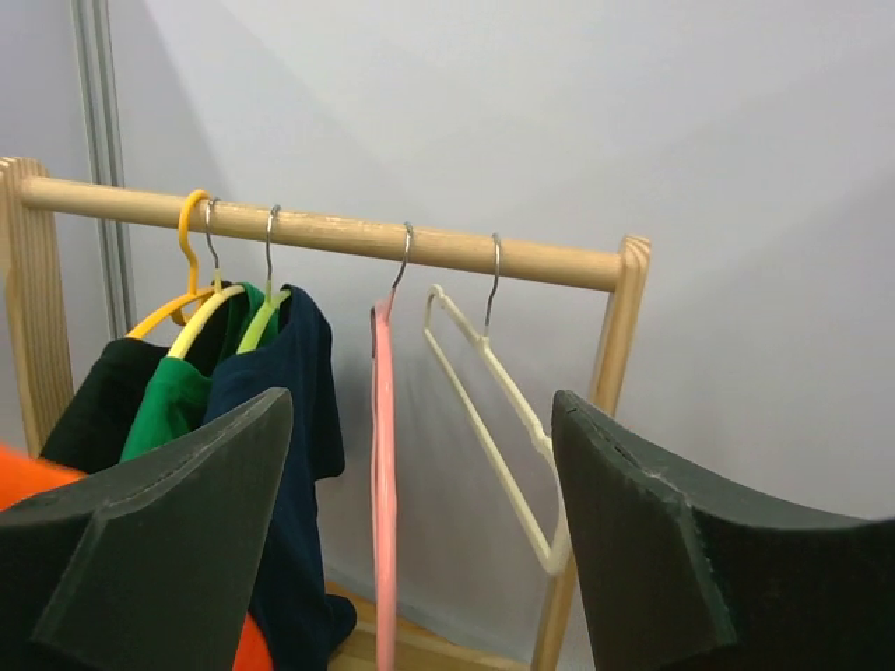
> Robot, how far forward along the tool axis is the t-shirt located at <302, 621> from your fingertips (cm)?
1.8 cm
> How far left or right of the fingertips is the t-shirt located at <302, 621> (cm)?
left: 10.3 cm
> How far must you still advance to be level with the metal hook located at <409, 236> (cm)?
23.3 cm
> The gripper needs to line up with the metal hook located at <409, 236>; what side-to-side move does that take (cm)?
left: 1.9 cm
